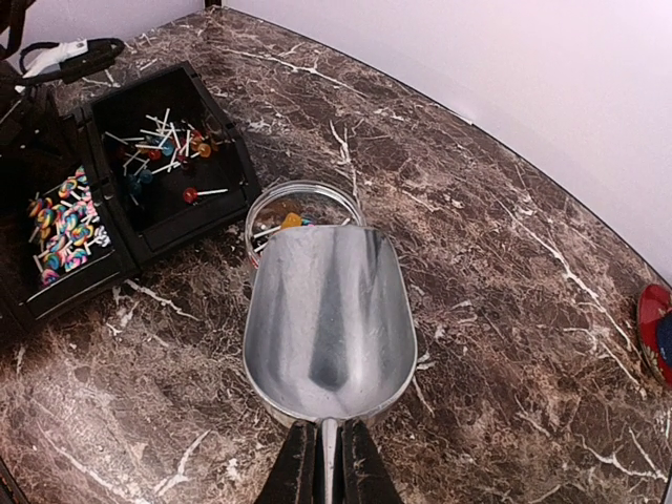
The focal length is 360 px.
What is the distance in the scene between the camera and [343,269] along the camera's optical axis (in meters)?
0.16

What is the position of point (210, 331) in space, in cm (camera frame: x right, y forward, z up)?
(-10.0, 29.4, -6.8)

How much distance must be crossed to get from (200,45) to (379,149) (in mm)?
384

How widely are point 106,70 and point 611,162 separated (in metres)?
0.81

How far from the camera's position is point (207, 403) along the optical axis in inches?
10.33

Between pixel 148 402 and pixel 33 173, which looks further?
pixel 33 173

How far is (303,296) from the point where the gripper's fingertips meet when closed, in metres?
0.06

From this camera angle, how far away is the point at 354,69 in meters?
0.53

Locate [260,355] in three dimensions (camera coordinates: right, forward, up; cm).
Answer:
(-2.2, 11.8, -3.5)

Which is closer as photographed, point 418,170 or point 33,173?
point 33,173

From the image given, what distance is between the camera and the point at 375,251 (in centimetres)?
16.5

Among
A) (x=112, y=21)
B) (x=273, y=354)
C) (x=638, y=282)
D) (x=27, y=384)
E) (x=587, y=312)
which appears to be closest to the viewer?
(x=273, y=354)

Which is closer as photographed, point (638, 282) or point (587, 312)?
point (587, 312)

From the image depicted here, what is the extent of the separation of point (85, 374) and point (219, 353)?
0.13 metres

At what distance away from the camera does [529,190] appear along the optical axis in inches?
17.25

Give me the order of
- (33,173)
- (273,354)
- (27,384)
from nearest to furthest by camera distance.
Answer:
(273,354), (27,384), (33,173)

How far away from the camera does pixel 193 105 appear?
337mm

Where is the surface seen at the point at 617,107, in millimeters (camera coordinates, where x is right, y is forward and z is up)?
(390, 343, 194)

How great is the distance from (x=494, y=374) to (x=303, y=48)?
0.56m

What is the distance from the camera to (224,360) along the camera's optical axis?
0.28 metres

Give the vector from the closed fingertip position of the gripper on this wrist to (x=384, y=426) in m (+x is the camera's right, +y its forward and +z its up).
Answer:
(0.048, 0.177, -0.092)

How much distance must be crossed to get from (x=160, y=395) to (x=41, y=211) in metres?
0.23

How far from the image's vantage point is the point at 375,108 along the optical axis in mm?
479

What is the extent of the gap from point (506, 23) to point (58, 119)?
1.795 feet

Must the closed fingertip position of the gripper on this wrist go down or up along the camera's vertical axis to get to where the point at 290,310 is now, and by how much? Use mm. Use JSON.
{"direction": "up", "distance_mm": 29}

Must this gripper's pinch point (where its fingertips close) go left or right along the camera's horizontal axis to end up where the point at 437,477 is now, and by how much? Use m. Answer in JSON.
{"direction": "right", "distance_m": 0.092}

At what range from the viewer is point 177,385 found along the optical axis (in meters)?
0.27
